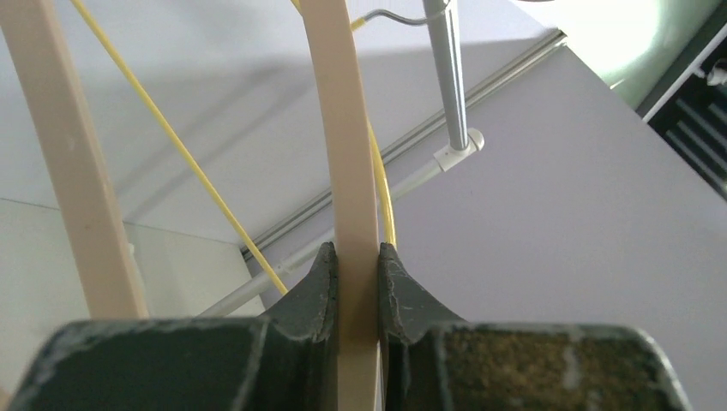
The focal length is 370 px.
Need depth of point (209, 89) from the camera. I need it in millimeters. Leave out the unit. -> 505
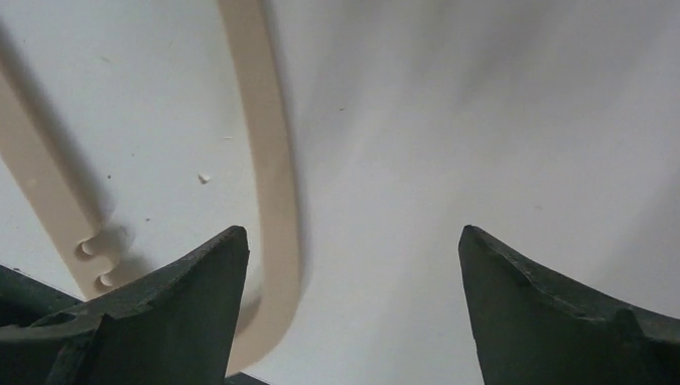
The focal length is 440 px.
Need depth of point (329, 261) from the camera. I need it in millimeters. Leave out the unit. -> 196
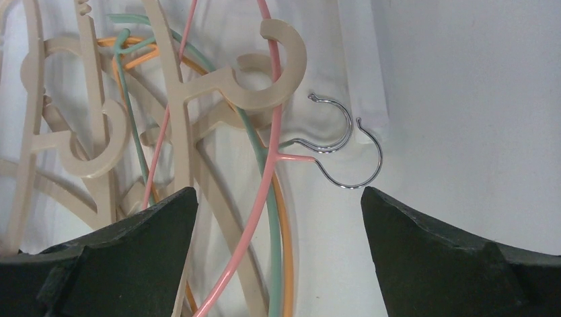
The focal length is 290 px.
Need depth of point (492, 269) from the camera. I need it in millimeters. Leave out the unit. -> 58
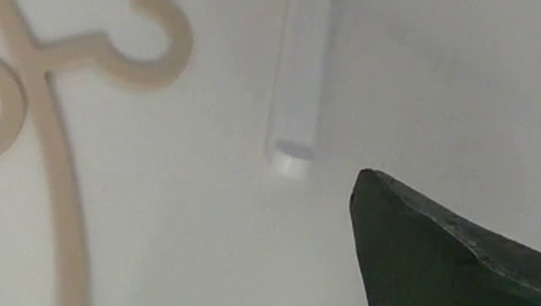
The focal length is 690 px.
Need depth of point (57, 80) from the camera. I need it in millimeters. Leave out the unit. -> 458
